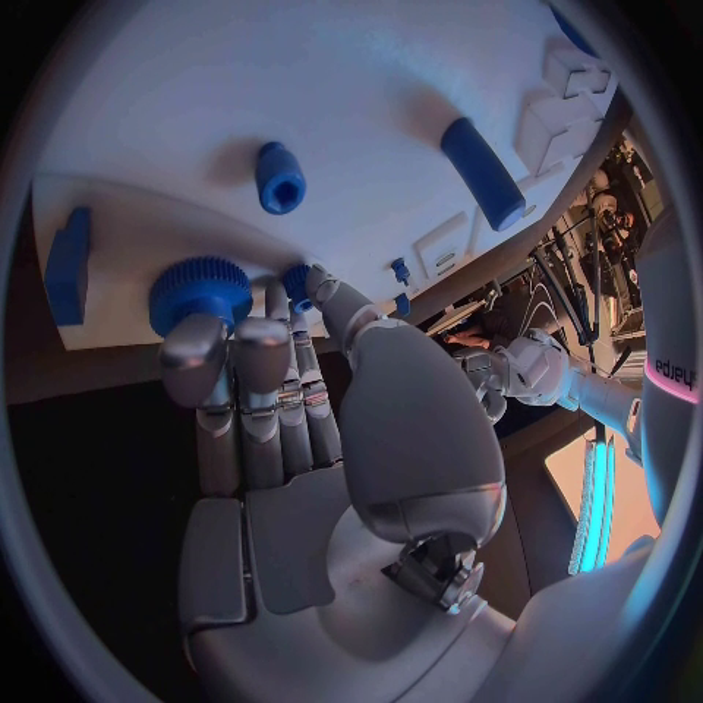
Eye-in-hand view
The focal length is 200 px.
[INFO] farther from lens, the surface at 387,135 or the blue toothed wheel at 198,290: the blue toothed wheel at 198,290
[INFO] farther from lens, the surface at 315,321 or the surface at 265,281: the surface at 315,321
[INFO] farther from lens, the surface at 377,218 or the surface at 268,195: the surface at 377,218
